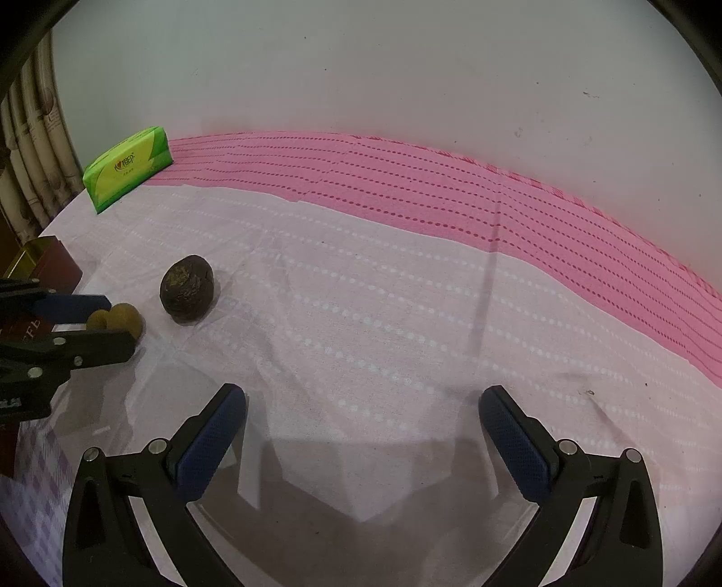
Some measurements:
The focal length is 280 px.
* **deeper object, the spot at pixel x=430, y=468 vs the spot at pixel x=160, y=333:** the spot at pixel x=160, y=333
* **farther item, the dark fruit at x=187, y=289 vs the spot at pixel x=488, y=209:** the spot at pixel x=488, y=209
* **the spot at pixel x=417, y=172 depth (from camera):** 22.3 centimetres
* **the spot at pixel x=398, y=331 camera distance:** 13.0 centimetres
* **the spot at pixel x=329, y=389 distance from lens:** 11.3 centimetres
* **the spot at pixel x=287, y=326 range from camera:** 13.2 centimetres
* **3D distance between the dark fruit at x=187, y=289 and the spot at pixel x=398, y=331:** 10.9 centimetres
* **spatial distance the spot at pixel x=287, y=326 to the spot at pixel x=329, y=389:** 3.9 centimetres
